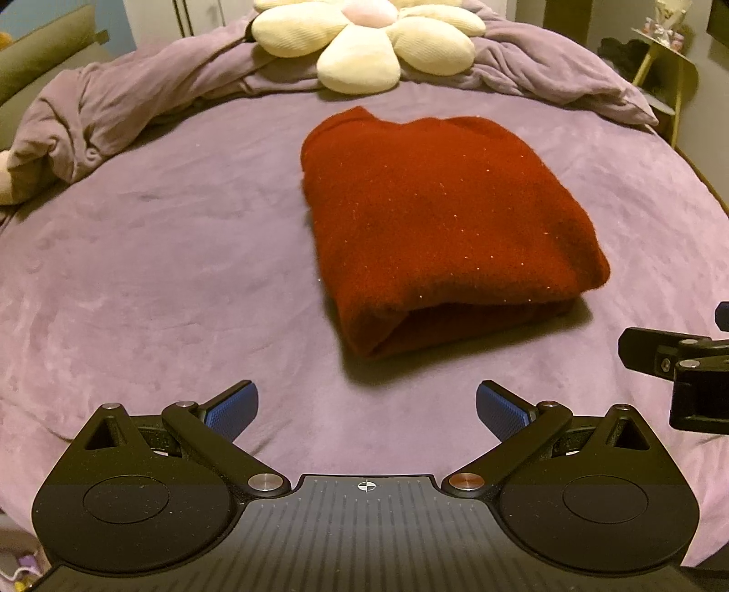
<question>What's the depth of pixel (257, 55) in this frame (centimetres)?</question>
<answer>56.2 cm</answer>
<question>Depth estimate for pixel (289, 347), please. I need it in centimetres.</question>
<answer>27.4 cm</answer>
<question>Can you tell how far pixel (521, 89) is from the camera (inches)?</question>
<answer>21.3 in</answer>
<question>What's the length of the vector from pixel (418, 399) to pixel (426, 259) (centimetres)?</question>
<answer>10.2 cm</answer>
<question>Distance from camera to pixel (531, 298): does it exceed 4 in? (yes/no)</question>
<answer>Yes</answer>
